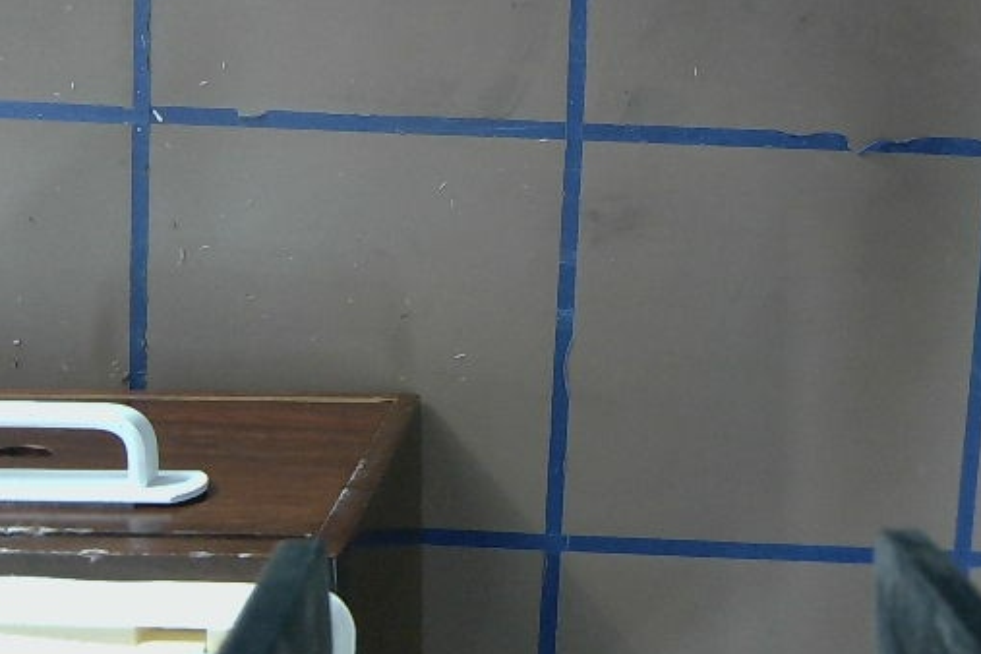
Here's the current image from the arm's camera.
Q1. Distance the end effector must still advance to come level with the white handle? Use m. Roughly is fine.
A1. around 0.22m

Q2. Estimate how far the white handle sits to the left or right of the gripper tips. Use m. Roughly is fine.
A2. 0.18m left

